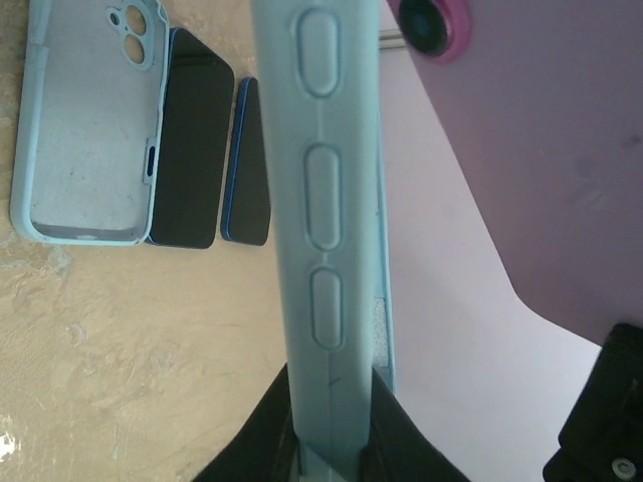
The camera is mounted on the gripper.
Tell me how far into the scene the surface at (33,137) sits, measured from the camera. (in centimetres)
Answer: 17.5 cm
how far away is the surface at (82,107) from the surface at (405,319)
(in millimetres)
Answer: 683 mm
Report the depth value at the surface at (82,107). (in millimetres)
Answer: 203 mm
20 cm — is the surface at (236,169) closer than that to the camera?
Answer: No
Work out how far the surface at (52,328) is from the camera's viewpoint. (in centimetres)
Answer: 20.1 cm
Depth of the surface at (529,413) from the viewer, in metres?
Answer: 0.707 m
